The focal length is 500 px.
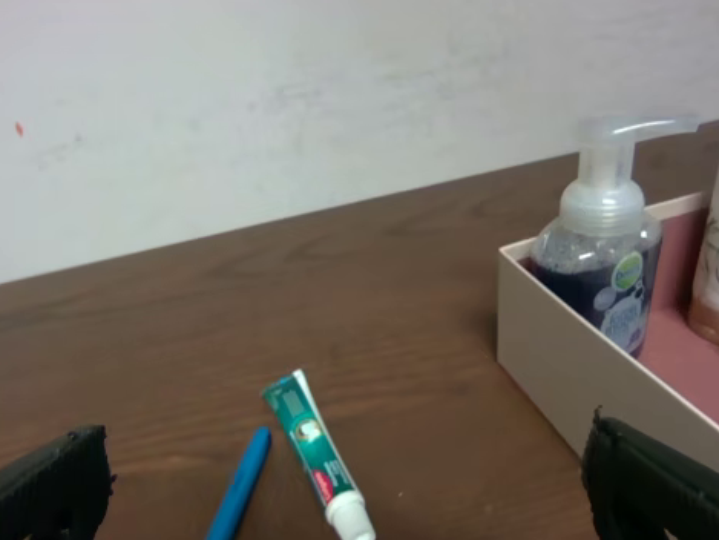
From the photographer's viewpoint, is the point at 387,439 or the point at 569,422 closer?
the point at 569,422

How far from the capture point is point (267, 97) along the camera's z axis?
1.805ft

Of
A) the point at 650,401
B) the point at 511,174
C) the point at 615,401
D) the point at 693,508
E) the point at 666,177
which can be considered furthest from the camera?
the point at 511,174

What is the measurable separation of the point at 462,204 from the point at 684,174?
25.0 centimetres

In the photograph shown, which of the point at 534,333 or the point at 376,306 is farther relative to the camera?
the point at 376,306

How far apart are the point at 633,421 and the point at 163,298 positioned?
0.423 m

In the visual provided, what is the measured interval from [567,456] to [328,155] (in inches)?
16.80

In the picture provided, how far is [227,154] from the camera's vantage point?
0.569 meters

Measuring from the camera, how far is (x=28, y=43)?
470 mm

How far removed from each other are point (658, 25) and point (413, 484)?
25.04 inches

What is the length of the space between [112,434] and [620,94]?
68.9cm

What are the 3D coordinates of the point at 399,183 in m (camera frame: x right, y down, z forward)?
(0.050, -0.110, 0.639)

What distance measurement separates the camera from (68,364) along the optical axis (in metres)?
0.423

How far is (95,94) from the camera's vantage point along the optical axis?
1.660ft

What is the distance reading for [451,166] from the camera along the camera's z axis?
64.6 centimetres

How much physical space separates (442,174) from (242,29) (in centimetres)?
29.3

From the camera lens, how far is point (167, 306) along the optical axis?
1.590 ft

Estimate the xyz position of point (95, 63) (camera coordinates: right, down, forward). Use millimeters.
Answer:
(-269, -211, 493)

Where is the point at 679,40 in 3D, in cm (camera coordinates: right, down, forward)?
(40.1, -28.8, 63.8)

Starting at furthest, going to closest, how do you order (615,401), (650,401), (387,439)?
(387,439) > (615,401) > (650,401)

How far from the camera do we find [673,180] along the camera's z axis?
22.42 inches

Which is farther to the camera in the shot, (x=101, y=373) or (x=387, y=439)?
(x=101, y=373)

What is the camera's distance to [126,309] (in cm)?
48.9
